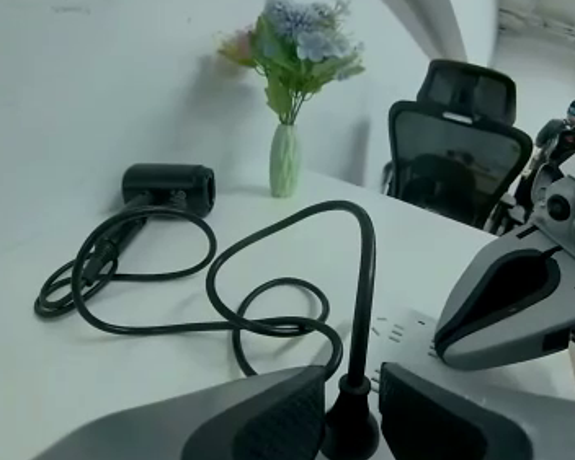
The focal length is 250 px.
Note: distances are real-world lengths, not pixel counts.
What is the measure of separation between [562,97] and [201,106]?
4824mm

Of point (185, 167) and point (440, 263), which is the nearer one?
point (440, 263)

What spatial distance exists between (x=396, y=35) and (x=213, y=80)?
0.872 meters

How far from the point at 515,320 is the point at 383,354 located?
85mm

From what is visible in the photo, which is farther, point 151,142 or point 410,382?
point 151,142

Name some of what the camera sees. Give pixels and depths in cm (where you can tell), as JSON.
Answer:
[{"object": "black cord", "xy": [365, 261]}, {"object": "black round plug", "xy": [350, 437], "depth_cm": 8.8}]

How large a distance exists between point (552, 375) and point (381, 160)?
3.722ft

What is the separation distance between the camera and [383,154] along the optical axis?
111.9 cm

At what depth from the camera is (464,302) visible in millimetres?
124

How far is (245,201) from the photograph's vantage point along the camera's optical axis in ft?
1.455

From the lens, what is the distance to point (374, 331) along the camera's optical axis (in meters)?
0.155

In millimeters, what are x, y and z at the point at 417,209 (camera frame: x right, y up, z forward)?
(271, 46, 470)

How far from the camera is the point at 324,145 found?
0.757 metres

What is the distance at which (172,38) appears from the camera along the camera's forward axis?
339 mm

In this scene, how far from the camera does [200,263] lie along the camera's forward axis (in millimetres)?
257

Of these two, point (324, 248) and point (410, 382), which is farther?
point (324, 248)

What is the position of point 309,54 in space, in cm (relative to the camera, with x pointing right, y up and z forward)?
(1.8, 23.2, 29.1)

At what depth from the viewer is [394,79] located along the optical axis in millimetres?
935
